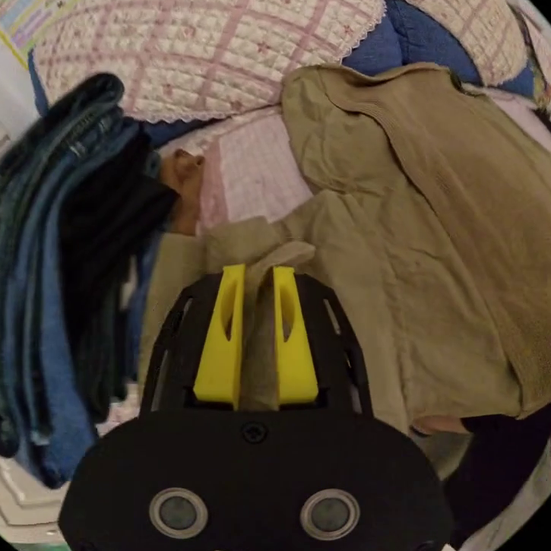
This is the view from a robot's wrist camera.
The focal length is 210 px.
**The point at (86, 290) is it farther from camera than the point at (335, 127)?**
nope

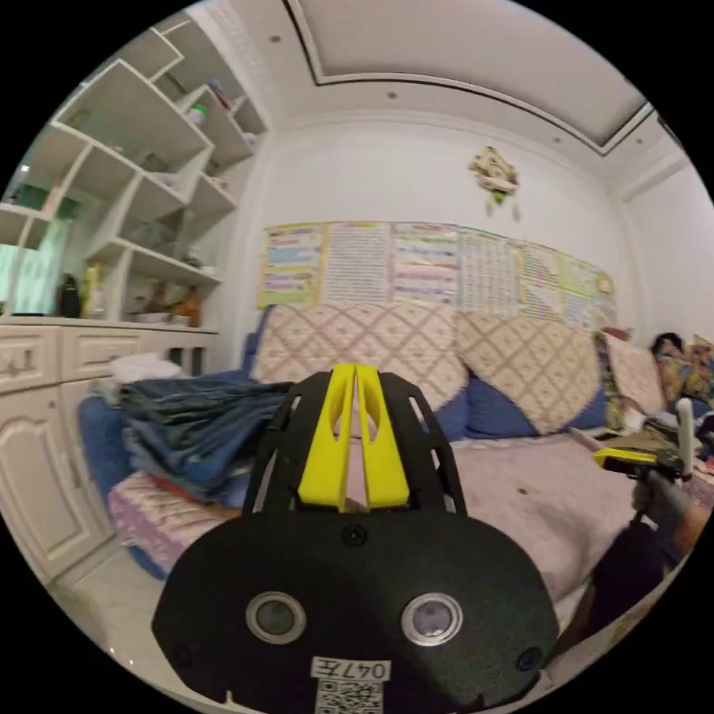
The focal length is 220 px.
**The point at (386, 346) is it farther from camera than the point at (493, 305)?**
nope

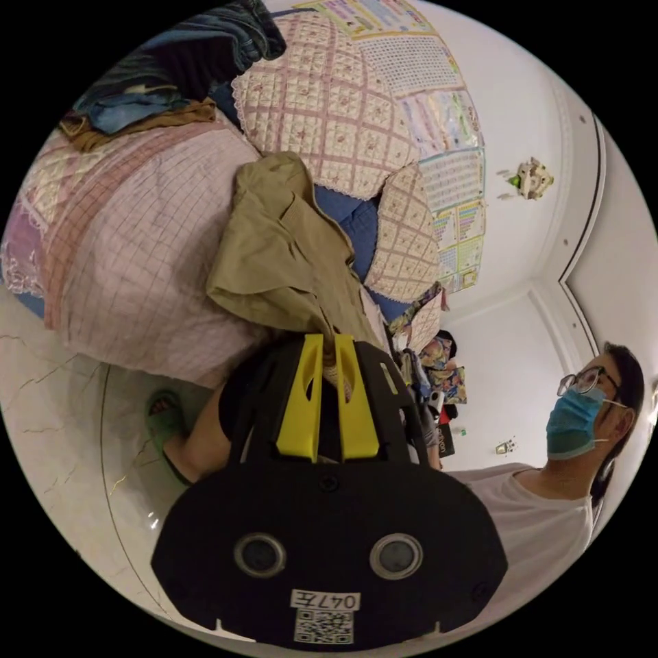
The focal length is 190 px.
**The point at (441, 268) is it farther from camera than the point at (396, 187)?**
yep

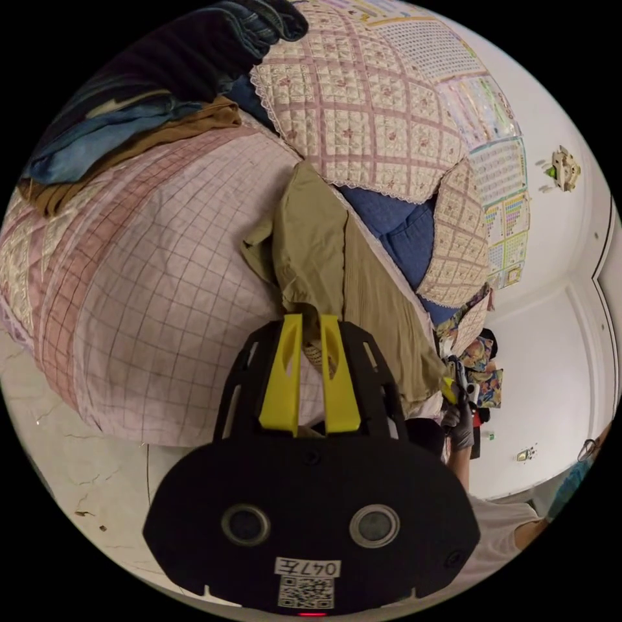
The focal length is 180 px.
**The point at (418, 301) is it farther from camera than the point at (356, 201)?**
yep

